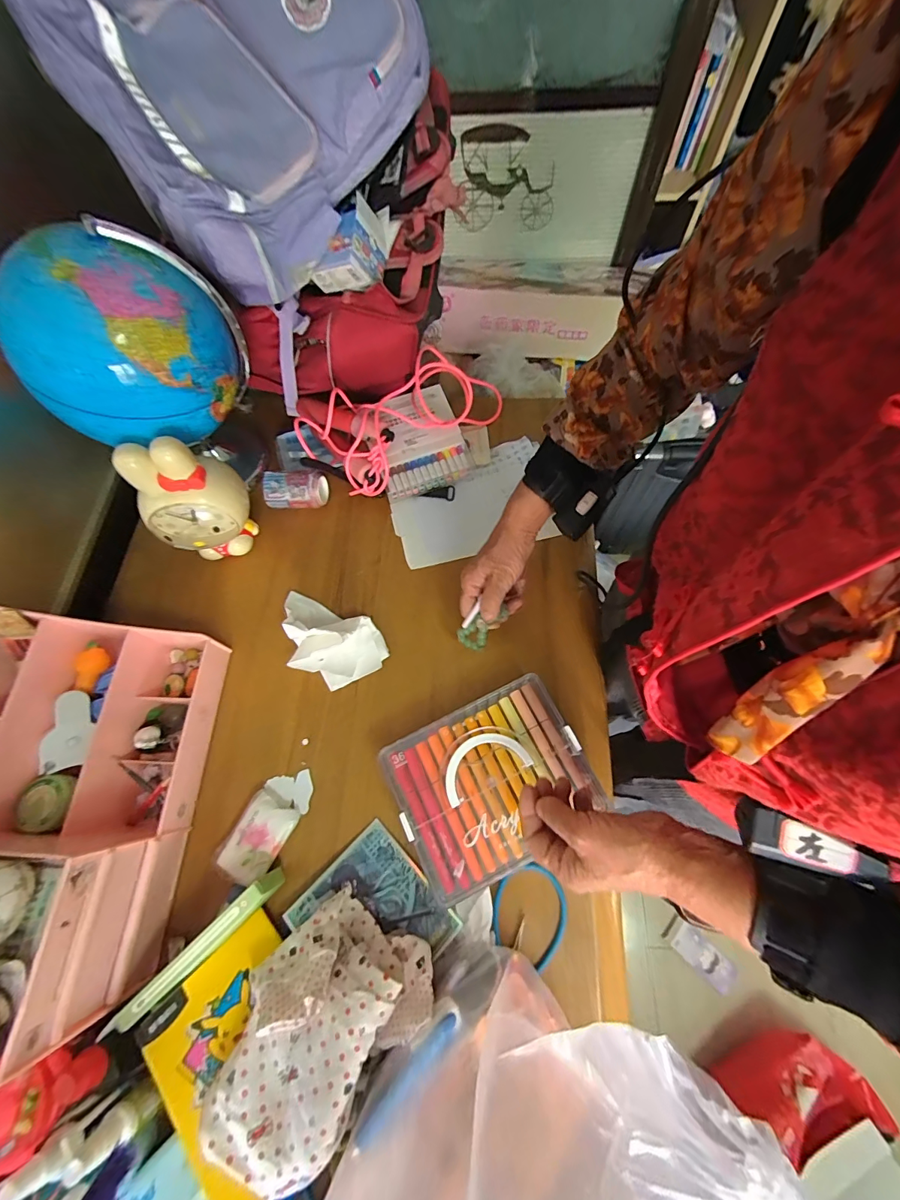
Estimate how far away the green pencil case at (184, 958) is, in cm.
41.6
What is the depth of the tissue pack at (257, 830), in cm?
48.1
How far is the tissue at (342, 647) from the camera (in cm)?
53.9
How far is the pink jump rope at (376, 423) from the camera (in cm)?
64.2
